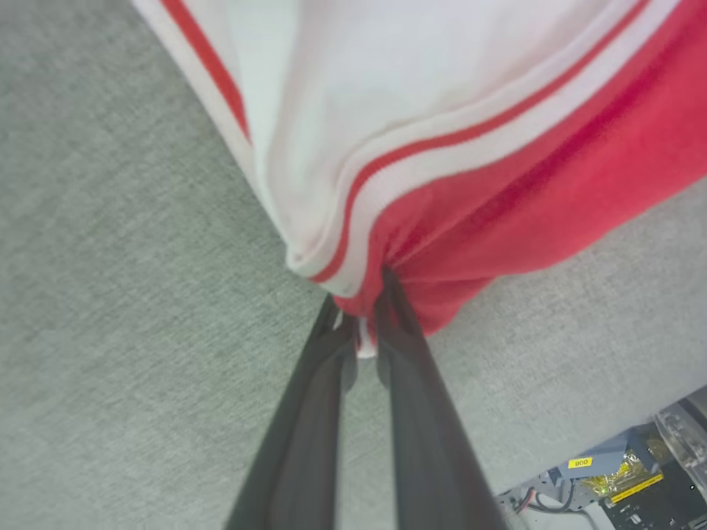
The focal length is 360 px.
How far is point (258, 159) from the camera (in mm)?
80

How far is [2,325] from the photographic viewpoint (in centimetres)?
10.3

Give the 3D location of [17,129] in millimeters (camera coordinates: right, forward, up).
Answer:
(-75, 82, 30)

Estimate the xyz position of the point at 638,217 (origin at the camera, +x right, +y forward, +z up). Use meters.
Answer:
(0.083, 0.096, 0.014)

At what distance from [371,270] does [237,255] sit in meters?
0.04

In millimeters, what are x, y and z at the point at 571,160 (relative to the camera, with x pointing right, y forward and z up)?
(53, 81, 25)

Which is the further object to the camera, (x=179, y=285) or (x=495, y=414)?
(x=495, y=414)

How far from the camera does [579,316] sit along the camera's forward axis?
0.11m

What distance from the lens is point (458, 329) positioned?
4.37 inches

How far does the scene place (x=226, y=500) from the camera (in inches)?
5.58

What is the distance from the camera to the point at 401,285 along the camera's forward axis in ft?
0.32

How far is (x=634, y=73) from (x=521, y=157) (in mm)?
31

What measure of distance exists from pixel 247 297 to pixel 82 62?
6.3cm

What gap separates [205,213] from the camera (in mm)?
90

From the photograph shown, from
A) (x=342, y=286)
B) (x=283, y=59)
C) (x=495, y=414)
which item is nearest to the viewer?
(x=283, y=59)

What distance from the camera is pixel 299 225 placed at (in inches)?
3.38

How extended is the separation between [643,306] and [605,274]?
0.03 metres

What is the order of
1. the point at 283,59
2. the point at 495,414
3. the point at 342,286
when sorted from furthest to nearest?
the point at 495,414, the point at 342,286, the point at 283,59

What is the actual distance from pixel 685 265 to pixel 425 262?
0.09m

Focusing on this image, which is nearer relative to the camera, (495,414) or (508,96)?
(508,96)

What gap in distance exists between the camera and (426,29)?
6.9 cm

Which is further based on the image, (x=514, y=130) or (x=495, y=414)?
(x=495, y=414)
